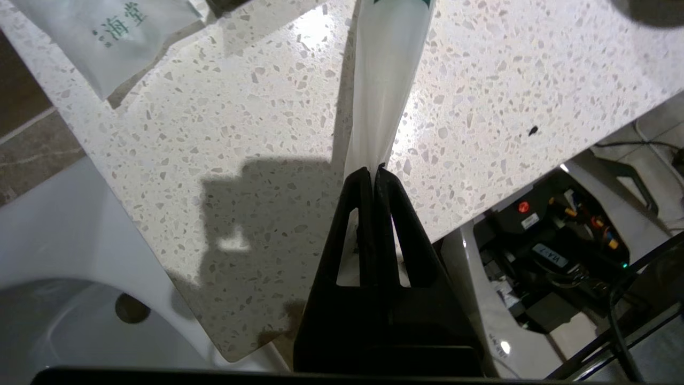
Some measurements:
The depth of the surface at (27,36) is 178 millimeters.
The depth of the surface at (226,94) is 184 millimeters.
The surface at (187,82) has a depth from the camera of 182 millimeters.
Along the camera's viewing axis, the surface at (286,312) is 198 millimeters out.
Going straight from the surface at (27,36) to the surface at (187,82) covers 83 millimeters.
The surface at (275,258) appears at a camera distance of 194 millimeters.
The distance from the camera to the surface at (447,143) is 191 millimeters.
